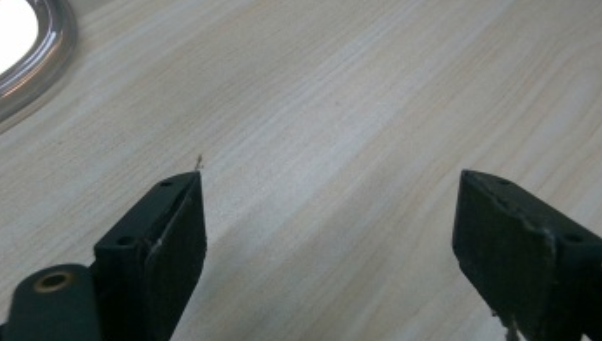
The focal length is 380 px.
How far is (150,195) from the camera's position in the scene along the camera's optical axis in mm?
80

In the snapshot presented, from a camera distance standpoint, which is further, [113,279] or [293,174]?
[293,174]

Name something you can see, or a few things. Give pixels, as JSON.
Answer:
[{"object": "clear lid", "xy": [6, 40]}]

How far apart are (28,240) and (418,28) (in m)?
0.169

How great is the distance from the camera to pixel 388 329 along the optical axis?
11.6 cm

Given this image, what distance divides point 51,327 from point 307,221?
0.083 m

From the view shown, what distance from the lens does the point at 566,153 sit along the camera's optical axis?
146mm

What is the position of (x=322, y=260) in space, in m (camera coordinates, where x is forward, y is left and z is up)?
(0.123, -0.007, -0.029)

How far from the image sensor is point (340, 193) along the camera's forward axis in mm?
132

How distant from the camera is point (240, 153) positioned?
0.136 metres

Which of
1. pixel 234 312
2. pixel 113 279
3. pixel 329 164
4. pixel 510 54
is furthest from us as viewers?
pixel 510 54

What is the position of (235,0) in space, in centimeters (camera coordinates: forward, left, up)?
(16.4, 2.9, 7.4)

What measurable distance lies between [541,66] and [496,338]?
11.6cm

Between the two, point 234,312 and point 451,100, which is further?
point 451,100

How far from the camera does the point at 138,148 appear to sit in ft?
0.438

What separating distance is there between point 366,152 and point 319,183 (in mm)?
22

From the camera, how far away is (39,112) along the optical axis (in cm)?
13.6

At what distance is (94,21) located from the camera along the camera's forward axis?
0.154 metres
